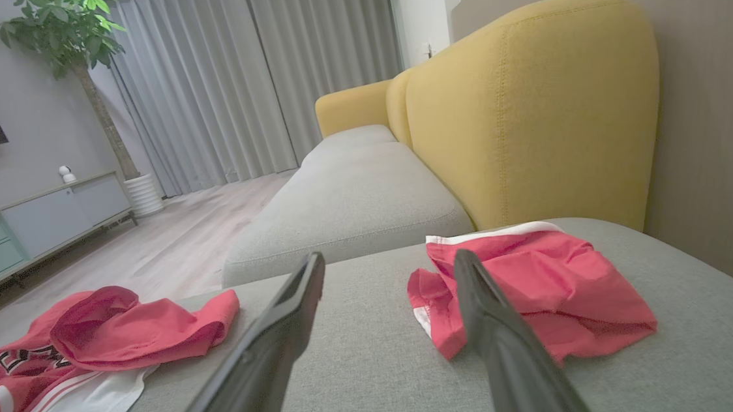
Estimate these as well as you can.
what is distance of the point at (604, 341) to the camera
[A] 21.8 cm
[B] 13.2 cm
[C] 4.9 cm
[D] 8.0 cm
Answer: A
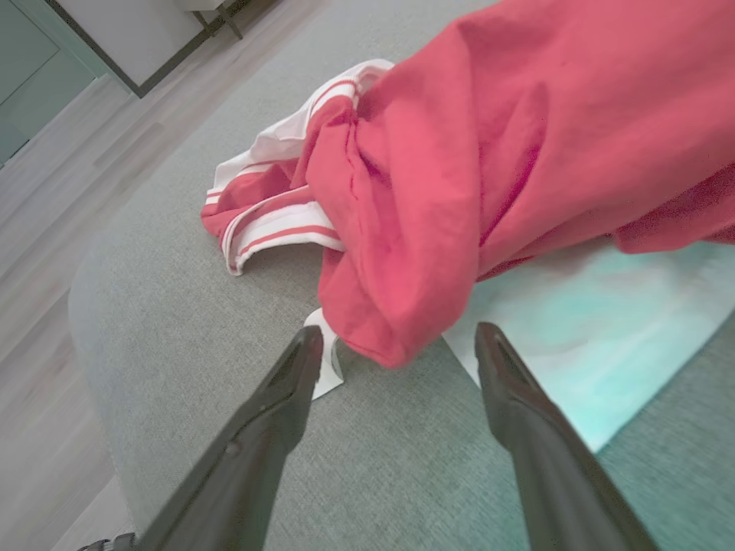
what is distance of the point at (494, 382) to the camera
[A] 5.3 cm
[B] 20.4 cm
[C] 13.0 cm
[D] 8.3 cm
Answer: D
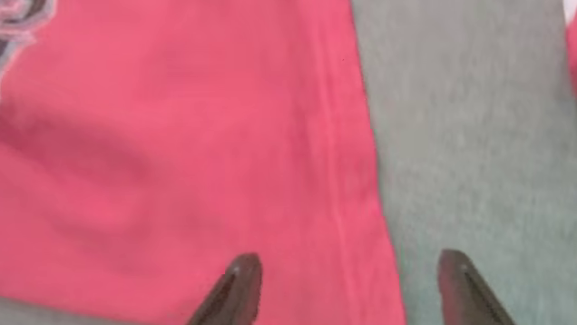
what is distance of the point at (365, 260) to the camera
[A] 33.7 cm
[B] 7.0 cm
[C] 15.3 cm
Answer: C
